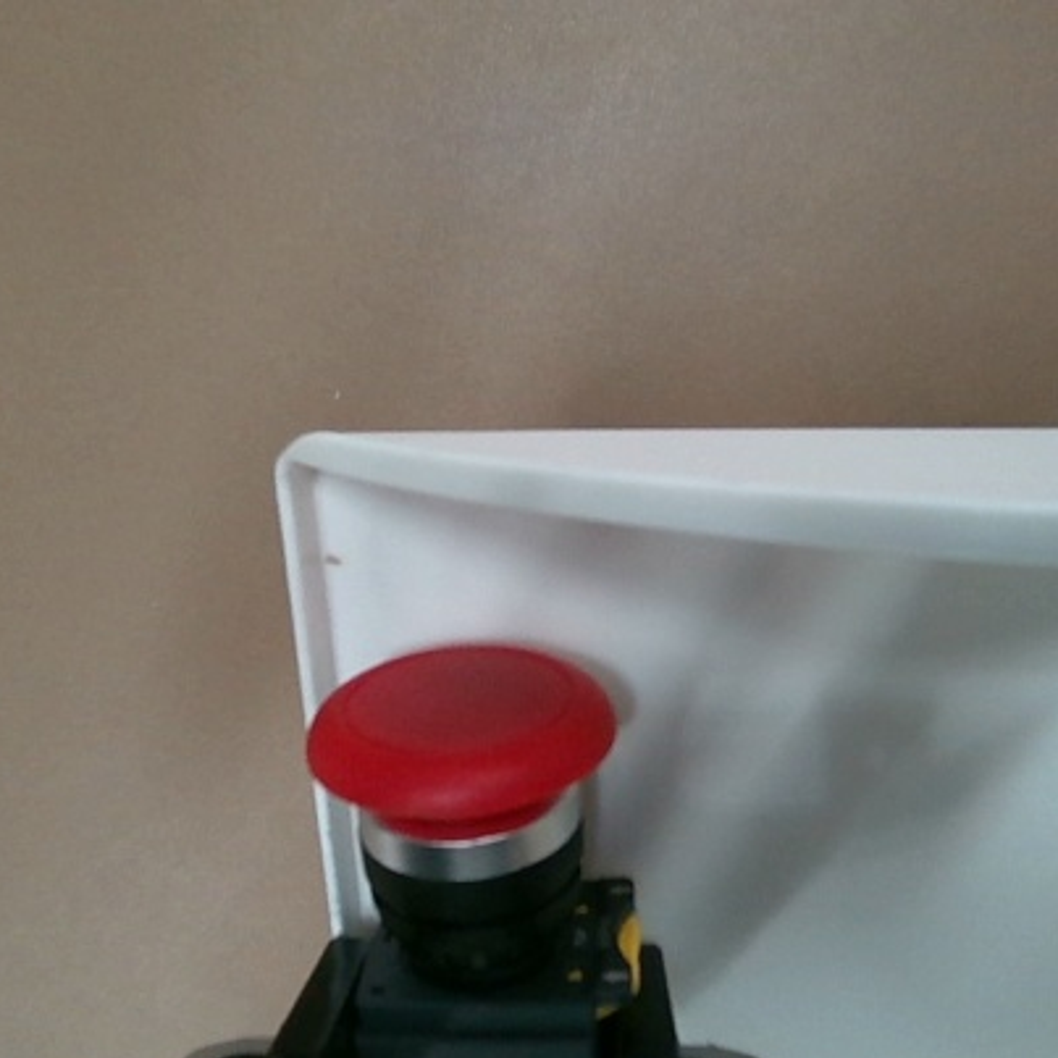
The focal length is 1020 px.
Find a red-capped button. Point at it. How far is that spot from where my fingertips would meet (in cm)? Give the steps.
Where the fingertips would meet: pixel (499, 1004), depth ~ 16.4 cm
Red-capped button: pixel (463, 741), depth ~ 12.7 cm
Ahead = object depth - fingertip depth = 12.7 - 16.4 = -3.7 cm
Right of the fingertips ~ -0.2 cm
Down from the fingertips ~ -4.6 cm
Total distance = sqrt(ahead**2 + right**2 + down**2) = sqrt((-3.7)**2 + (-0.2)**2 + (-4.6)**2) = 5.9 cm
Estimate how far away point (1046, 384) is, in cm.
25.9
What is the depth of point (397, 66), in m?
0.25
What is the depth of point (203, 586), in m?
0.30
